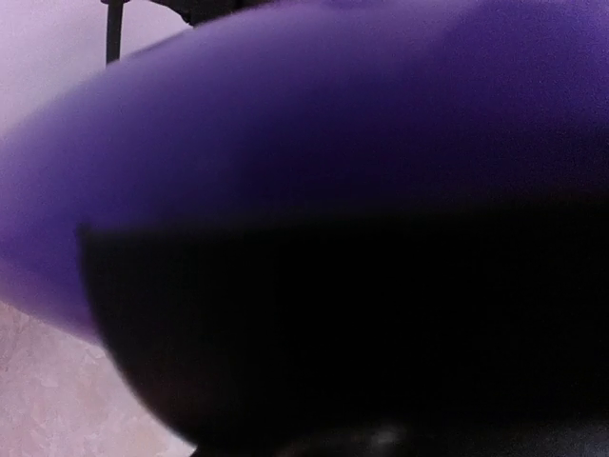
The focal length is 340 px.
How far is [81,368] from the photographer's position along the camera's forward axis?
0.854 feet

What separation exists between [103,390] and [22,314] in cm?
12.3

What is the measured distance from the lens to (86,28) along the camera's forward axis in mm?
309

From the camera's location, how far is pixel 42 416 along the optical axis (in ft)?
0.709

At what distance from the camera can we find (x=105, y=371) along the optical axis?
269mm

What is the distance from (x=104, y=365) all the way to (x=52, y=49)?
372 mm

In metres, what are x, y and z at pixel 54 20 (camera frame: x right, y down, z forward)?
(-0.294, -0.245, 0.262)

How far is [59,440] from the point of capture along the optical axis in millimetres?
212

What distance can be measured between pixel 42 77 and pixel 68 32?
0.214ft

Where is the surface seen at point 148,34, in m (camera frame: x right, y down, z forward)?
(-0.230, -0.286, 0.401)

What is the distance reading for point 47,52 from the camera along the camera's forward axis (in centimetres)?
28.5

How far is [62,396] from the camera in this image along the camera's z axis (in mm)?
237

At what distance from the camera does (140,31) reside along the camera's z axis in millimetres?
386

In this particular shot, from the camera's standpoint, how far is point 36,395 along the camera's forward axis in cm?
22.5

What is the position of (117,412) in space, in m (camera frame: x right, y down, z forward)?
(-0.179, 0.175, 0.253)

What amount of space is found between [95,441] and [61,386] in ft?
0.208
